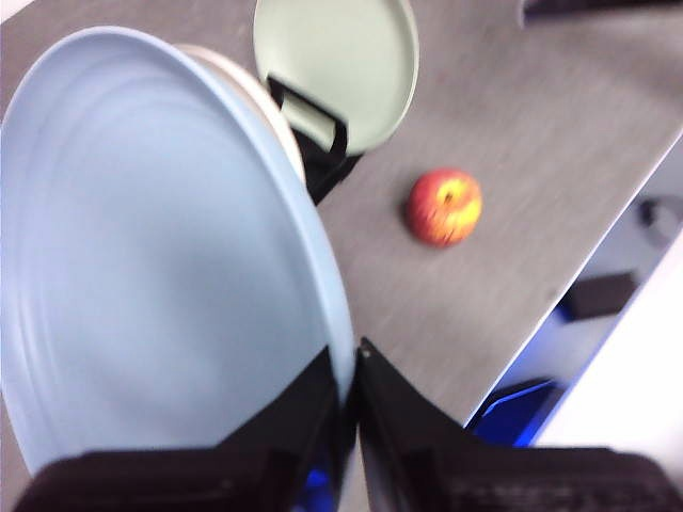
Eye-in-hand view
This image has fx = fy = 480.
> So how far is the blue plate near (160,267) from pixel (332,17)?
15.2 inches
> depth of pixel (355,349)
4.8 inches
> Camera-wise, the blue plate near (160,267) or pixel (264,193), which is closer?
pixel (264,193)
